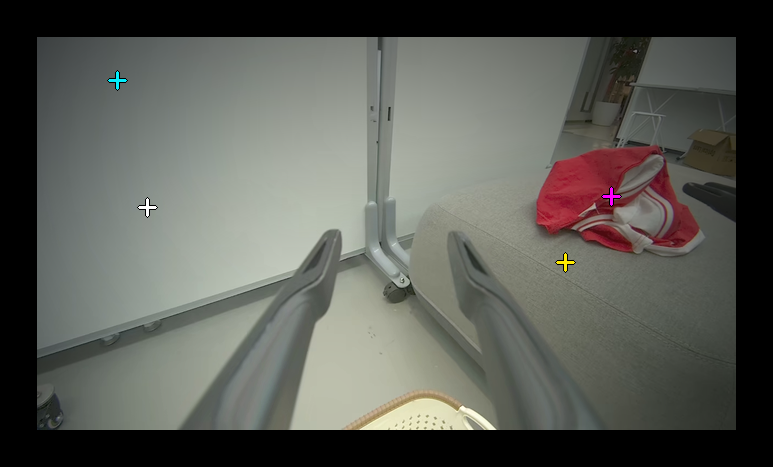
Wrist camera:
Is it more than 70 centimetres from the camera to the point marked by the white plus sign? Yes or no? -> no
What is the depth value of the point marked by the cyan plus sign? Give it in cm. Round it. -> I'd estimate 41 centimetres.
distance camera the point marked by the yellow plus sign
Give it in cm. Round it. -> Maybe 40 centimetres.
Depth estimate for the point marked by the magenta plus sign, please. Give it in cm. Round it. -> I'd estimate 41 centimetres.
